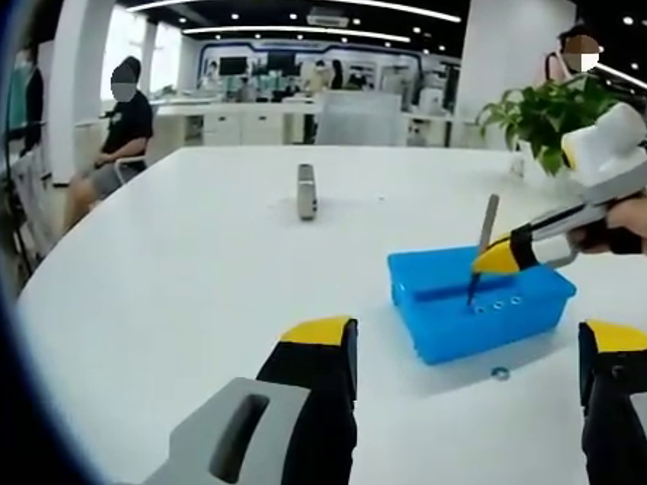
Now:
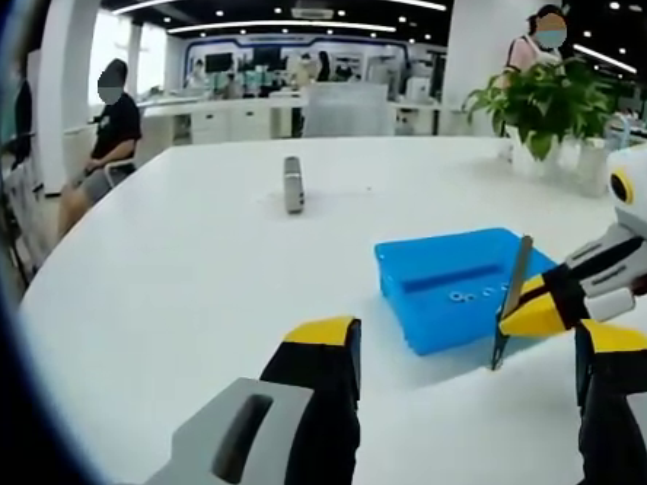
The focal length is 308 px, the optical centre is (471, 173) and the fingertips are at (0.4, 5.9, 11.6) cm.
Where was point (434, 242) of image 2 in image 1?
[447, 254]
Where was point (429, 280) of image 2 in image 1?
[440, 291]
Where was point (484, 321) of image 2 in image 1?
[493, 332]
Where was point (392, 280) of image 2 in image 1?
[404, 289]
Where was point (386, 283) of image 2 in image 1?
[398, 292]
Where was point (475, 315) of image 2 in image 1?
[485, 326]
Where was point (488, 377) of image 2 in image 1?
[497, 387]
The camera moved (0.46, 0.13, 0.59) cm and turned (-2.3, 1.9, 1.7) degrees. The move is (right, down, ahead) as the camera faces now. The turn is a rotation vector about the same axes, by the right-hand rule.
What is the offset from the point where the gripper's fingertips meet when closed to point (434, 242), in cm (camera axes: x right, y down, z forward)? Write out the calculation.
Match in image 1: (447, 254)
Lens distortion: small
With the camera's turn undone = (447, 254) rotated by (2.3, -1.9, -1.7) degrees = (439, 242)
Parallax in x = 439 − 434 = 5 px, too small to triangulate
Estimated depth ≈ 33.2 cm
Right of the camera ≈ -4.0 cm
Down from the camera ≈ 7.6 cm
Offset = (right, down, depth) − fingertips = (-4.0, 7.6, 33.2) − (0.4, 5.9, 11.6) = (-4.4, 1.7, 21.6) cm
If I closed now, would that point be between the fingertips? no
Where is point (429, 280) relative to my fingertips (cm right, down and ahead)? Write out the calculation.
Match in image 1: (440, 291)
Lens distortion: small
With the camera's turn undone = (440, 291) rotated by (2.3, -1.9, -1.7) degrees = (433, 278)
Parallax in x = 433 − 429 = 4 px, too small to triangulate
Estimated depth ≈ 33.1 cm
Right of the camera ≈ -4.8 cm
Down from the camera ≈ 12.1 cm
Offset = (right, down, depth) − fingertips = (-4.8, 12.1, 33.1) − (0.4, 5.9, 11.6) = (-5.2, 6.2, 21.5) cm
If I closed now, would that point be between the fingertips? no
